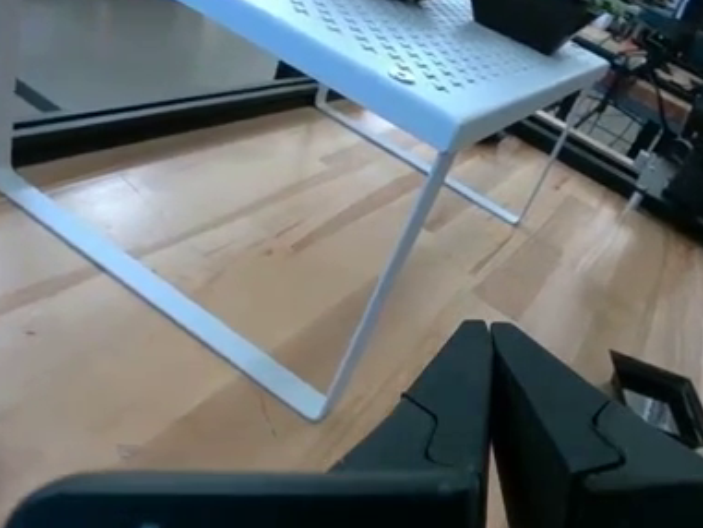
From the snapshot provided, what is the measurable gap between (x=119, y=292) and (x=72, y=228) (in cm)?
5.3

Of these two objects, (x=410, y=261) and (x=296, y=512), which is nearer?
(x=296, y=512)

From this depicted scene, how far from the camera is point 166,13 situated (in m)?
3.189

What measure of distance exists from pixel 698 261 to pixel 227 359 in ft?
1.710

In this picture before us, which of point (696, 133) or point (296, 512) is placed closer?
point (296, 512)

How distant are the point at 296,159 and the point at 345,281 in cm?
14.7

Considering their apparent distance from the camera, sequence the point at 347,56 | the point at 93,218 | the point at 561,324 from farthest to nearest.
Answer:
1. the point at 561,324
2. the point at 93,218
3. the point at 347,56

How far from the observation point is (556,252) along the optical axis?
49.2 centimetres

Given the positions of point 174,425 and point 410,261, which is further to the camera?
point 410,261

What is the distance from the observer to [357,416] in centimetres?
28.2

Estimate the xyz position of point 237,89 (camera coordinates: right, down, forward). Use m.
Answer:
(-0.093, -0.144, 0.510)

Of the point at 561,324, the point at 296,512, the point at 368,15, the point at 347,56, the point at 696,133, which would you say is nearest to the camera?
the point at 296,512

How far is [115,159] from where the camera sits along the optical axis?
15.50 inches

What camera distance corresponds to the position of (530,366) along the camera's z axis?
0.083 meters

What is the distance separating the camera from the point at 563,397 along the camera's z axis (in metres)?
0.072

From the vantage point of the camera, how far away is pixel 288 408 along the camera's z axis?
0.897 feet

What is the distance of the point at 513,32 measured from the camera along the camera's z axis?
14.05 inches

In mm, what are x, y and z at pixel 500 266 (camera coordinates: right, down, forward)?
(113, 2, 440)

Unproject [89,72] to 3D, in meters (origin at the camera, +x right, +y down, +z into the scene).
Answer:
(-0.969, -0.718, 2.383)

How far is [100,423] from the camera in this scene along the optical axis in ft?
0.796

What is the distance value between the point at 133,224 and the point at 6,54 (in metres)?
0.098

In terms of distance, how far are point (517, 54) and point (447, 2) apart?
0.262 feet

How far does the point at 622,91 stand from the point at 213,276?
1.579 m
